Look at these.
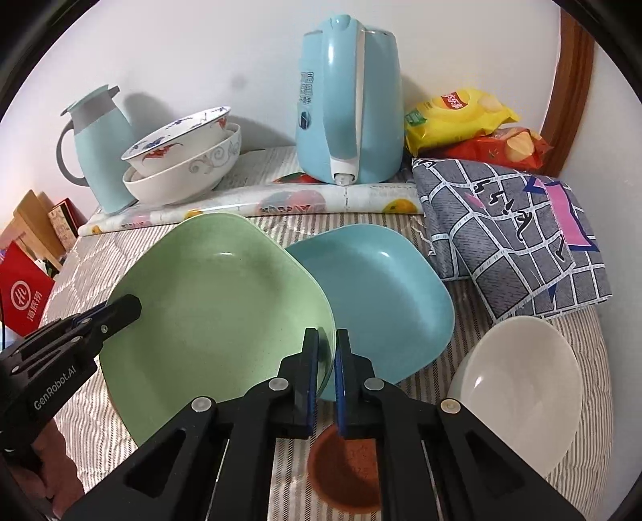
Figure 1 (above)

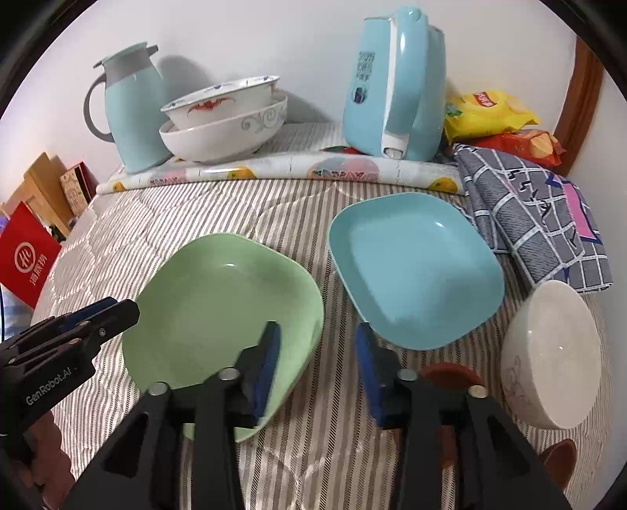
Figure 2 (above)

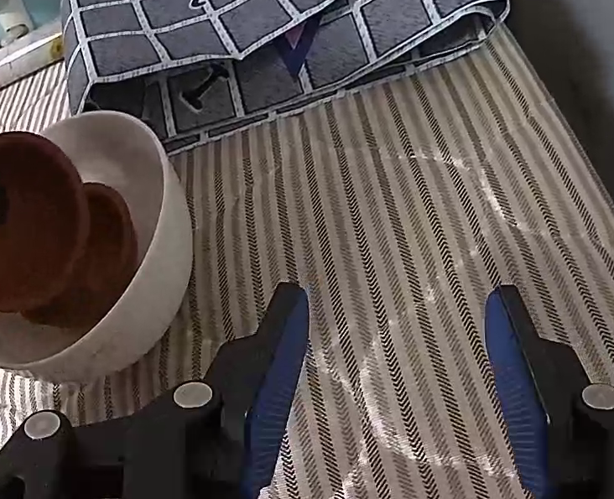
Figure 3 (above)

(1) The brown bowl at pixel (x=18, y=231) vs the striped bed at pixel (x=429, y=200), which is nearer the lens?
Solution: The brown bowl.
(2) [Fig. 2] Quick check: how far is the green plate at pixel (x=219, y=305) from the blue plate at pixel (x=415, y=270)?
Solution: 16.7 cm.
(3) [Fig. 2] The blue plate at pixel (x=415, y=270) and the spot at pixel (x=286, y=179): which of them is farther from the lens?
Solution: The spot at pixel (x=286, y=179).
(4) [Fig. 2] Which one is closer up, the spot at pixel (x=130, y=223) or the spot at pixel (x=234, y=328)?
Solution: The spot at pixel (x=234, y=328).
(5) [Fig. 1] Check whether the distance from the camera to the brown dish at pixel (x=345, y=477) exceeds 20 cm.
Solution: No.
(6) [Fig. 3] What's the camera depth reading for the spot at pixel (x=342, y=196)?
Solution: 23.4 cm.
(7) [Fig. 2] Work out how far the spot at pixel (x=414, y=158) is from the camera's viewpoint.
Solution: 26.9 cm.
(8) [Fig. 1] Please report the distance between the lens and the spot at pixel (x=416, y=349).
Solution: 16.9 cm.
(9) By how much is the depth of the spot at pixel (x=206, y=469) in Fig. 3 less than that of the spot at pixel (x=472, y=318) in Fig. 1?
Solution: 12.3 cm.
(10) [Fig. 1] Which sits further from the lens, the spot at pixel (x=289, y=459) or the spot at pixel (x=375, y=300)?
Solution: The spot at pixel (x=375, y=300).
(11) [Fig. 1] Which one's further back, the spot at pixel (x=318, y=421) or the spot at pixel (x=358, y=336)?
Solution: The spot at pixel (x=358, y=336).
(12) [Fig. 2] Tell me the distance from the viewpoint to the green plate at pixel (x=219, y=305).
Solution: 18.4 cm.
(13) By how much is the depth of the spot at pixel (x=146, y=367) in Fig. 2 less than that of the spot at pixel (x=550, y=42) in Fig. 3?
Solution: 30.1 cm.
